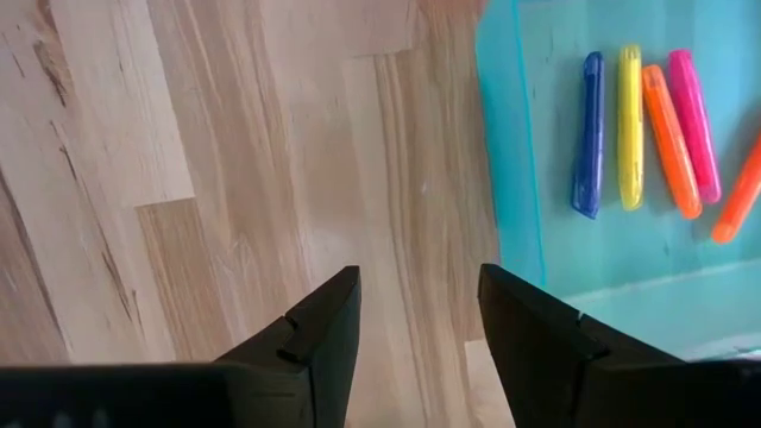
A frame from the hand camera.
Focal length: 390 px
Operator: Is the gripper currently to the right of the blue marker at <587, 174>, so that it must move left?
Robot: No.
Operator: Is the orange marker at <670, 137> less than 4.3 in from the gripper's fingertips?
Robot: No.
Operator: Along the gripper's pointing direction, how far is the fingertip plane from the blue marker at <587, 174> (inches)? Number only.
Robot: 4.2
